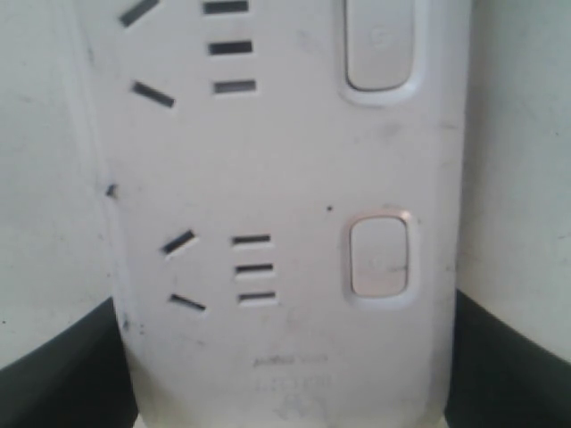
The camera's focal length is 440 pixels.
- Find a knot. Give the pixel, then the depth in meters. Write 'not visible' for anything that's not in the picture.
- not visible
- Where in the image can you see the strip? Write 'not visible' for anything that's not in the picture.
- [285, 170]
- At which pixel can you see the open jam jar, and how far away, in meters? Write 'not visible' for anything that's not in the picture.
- not visible
